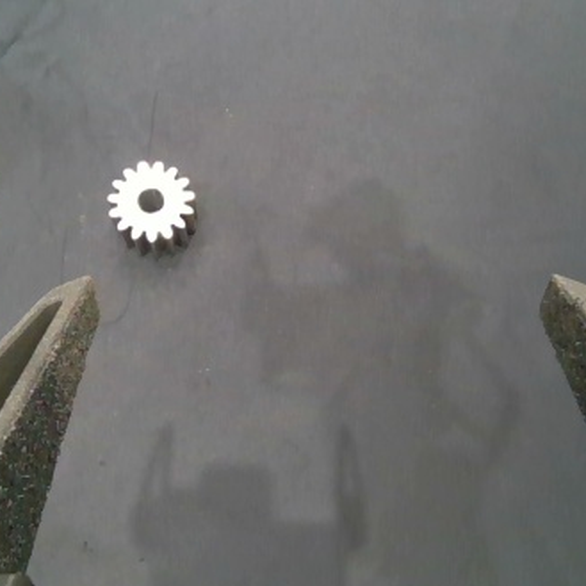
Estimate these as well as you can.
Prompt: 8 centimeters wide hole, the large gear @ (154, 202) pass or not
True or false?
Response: True

